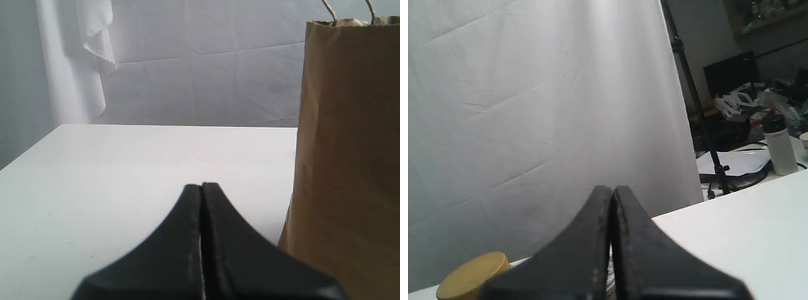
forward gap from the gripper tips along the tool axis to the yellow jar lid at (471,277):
23 centimeters
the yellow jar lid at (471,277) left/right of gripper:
left
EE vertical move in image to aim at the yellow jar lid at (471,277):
down
